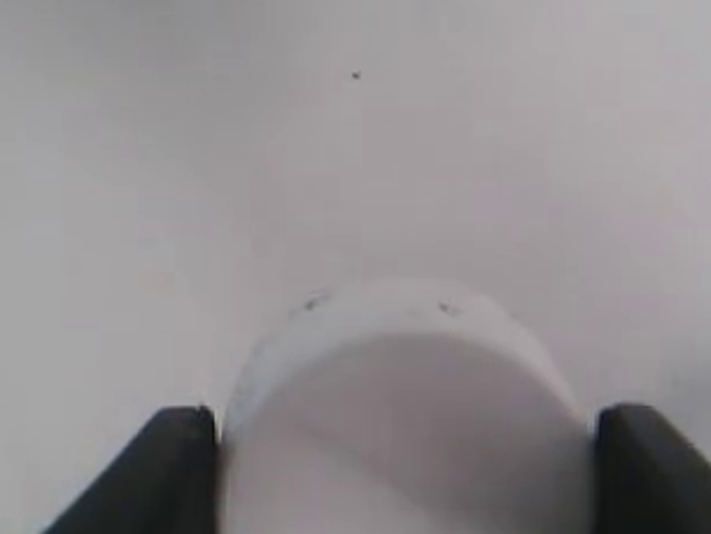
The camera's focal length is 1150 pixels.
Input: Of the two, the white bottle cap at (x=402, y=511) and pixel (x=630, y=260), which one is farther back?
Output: pixel (x=630, y=260)
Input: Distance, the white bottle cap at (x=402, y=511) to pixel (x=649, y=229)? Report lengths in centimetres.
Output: 9.9
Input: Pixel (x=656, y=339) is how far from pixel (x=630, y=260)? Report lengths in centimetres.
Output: 1.3
